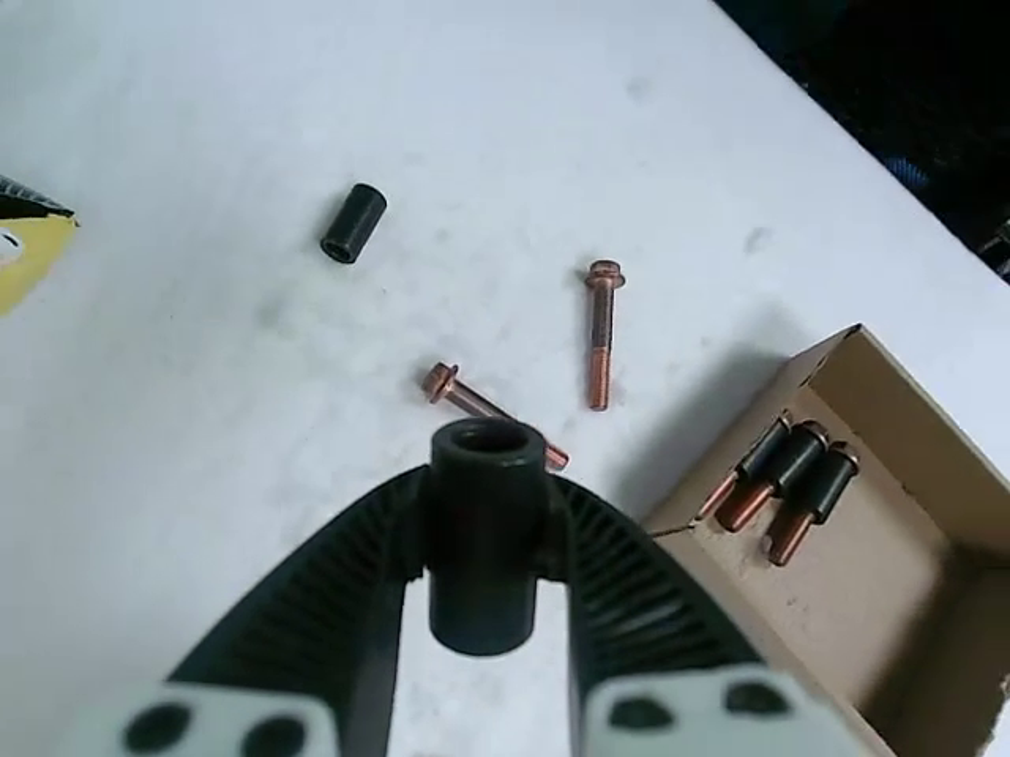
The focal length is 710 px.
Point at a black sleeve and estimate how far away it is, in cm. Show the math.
Pixel: (486, 529)
Opposite edges: (487, 419), (501, 653)
Span in pixels = √((501 - 487)² + (653 - 419)²) = 234 px
Actual span ≈ 4.1 cm
Distance from the camera = focal length · actual span / span in pixels = 710 · 4.1 / 234 = 12.4 cm
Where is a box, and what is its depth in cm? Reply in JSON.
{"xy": [884, 475], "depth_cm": 37.0}
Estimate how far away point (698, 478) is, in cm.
31.7
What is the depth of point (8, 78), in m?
0.303
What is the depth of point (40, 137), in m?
0.299
